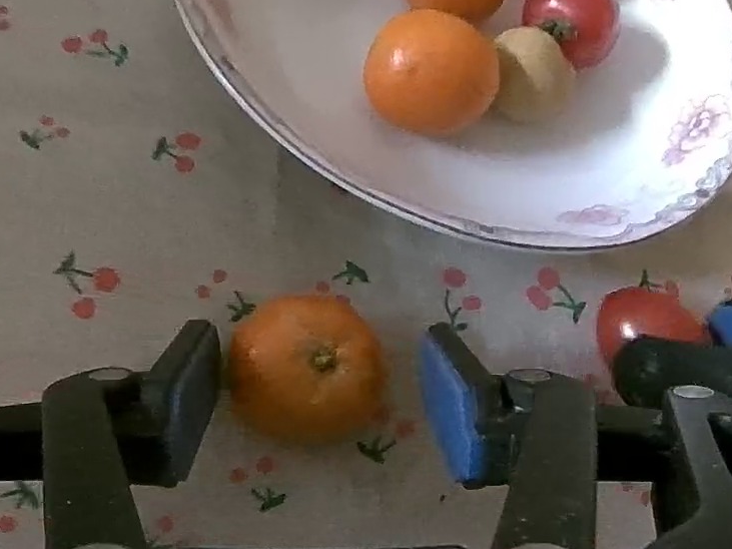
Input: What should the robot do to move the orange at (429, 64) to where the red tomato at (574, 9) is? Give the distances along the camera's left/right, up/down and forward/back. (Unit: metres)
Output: right: 0.047, up: 0.021, forward: 0.024
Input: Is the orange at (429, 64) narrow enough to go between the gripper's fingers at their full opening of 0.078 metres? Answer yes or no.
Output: Yes.
